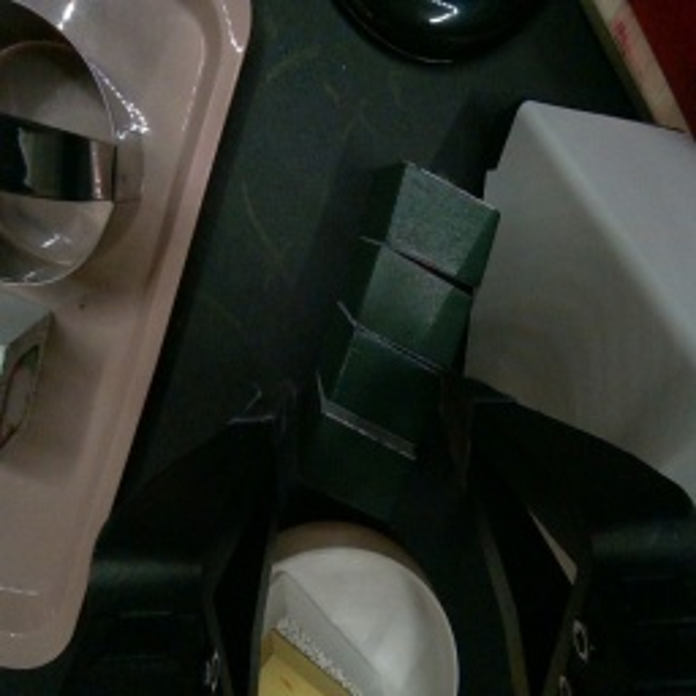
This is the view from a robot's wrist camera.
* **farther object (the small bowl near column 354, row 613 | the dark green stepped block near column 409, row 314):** the small bowl
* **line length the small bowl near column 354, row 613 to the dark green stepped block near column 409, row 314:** 11 centimeters
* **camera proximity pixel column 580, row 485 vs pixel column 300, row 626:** pixel column 580, row 485
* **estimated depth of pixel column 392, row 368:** 14 centimeters
